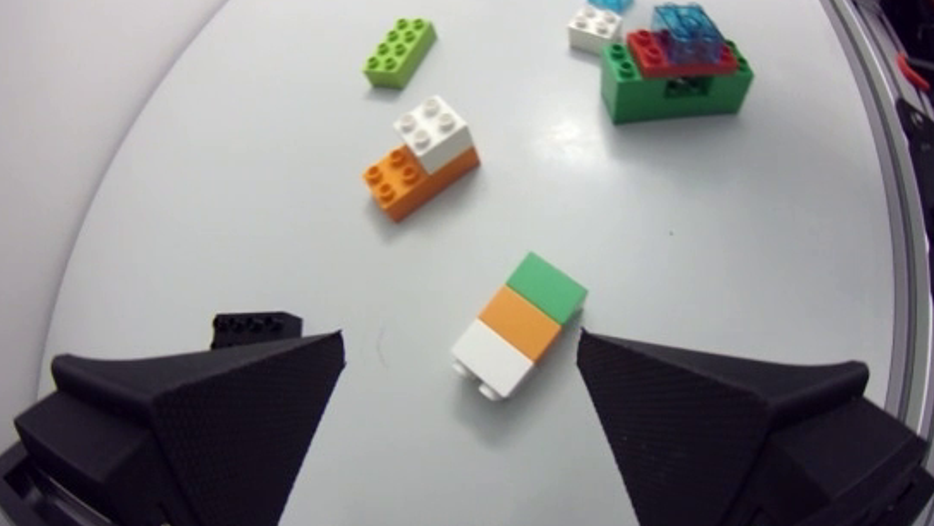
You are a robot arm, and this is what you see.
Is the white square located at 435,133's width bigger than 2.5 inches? nope
